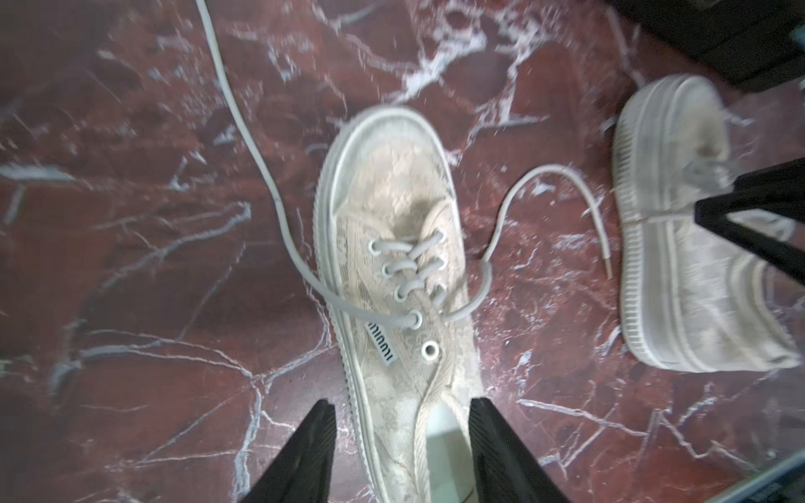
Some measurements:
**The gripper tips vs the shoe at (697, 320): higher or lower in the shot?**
lower

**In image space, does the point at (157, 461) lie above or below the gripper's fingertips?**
below

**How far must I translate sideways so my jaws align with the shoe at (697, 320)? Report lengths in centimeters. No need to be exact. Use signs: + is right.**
23

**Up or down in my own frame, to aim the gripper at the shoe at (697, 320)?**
down

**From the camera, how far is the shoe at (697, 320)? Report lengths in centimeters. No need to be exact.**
22

